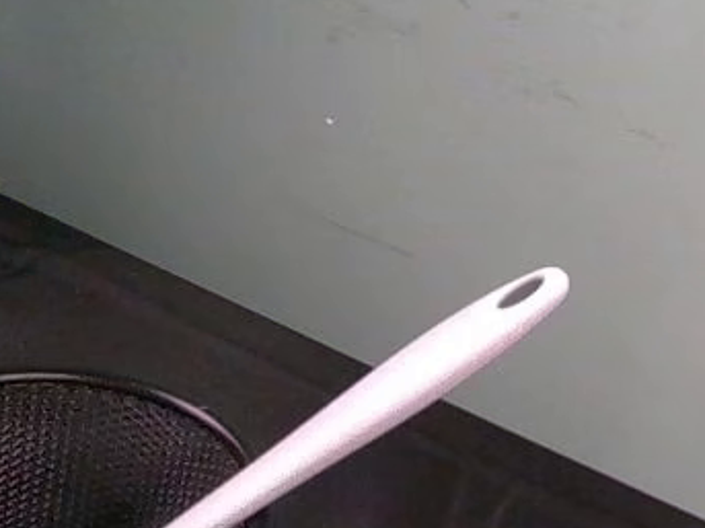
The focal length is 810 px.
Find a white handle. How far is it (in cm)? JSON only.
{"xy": [469, 340], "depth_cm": 17.5}
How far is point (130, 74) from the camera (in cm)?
78.5
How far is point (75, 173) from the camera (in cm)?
84.7
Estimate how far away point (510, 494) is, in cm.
39.3
